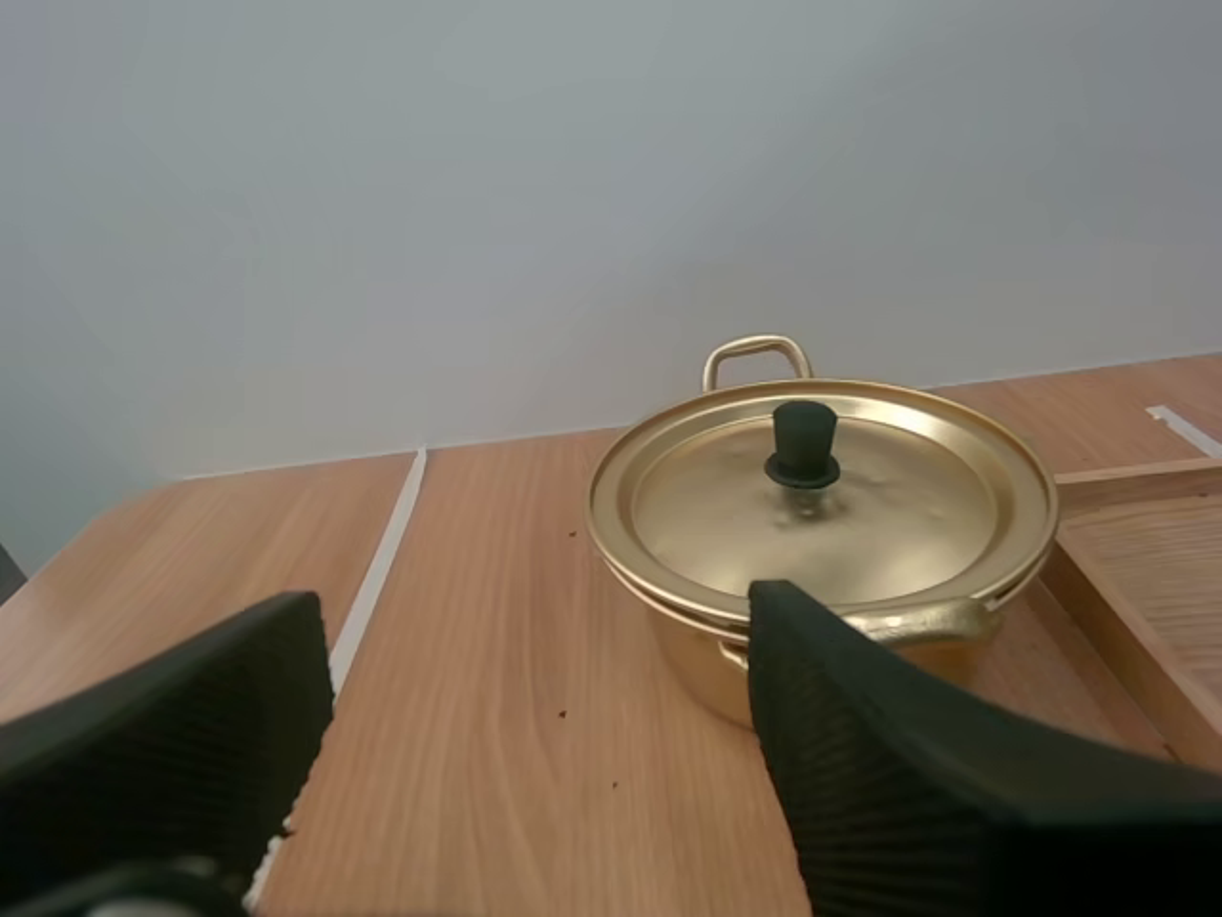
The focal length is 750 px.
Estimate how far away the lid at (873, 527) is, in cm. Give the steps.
Actual size: about 16.3 cm
Edges: (627, 433), (1019, 584)
Size in pixels = sqrt((1019 - 627)^2 + (584 - 433)^2) = 420 px
Distance from the camera = focal length * actual size / size in pixels = 750 * 16.3 / 420 = 29.1 cm
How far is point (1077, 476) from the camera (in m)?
0.347
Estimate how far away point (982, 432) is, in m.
0.299
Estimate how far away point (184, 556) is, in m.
0.434
